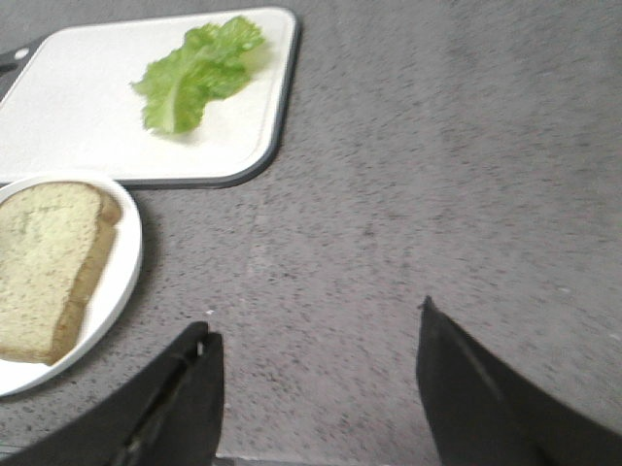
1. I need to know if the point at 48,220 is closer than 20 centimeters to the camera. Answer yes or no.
No.
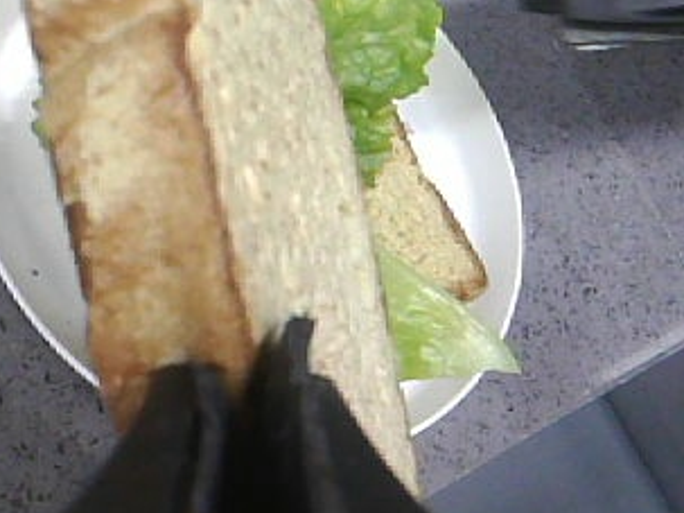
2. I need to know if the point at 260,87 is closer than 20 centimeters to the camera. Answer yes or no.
Yes.
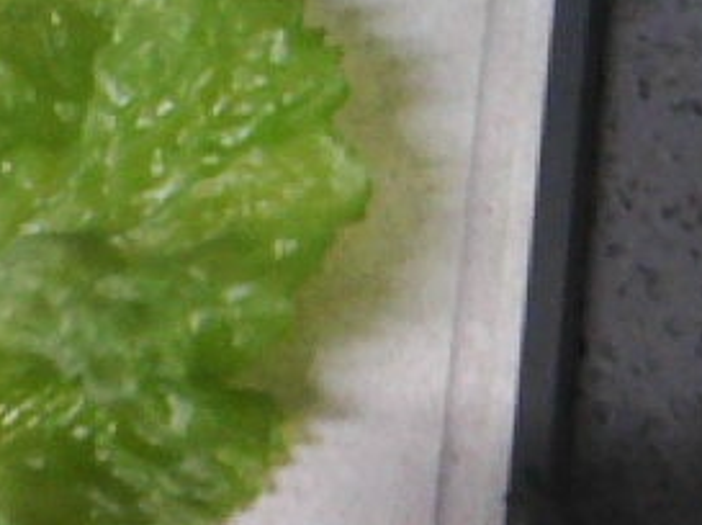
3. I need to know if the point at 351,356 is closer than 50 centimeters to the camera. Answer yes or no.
Yes.
